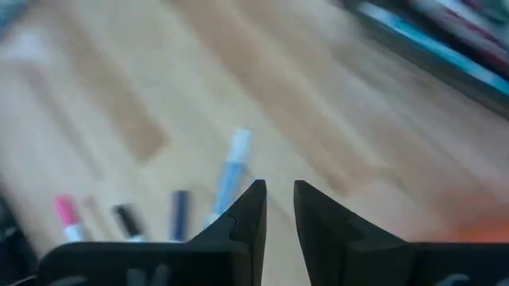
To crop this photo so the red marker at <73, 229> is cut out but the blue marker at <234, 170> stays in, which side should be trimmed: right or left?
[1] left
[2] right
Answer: [1]
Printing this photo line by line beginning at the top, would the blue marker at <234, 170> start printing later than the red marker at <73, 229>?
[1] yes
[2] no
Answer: [2]
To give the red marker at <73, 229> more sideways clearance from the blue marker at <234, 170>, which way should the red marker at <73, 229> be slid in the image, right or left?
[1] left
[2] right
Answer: [1]
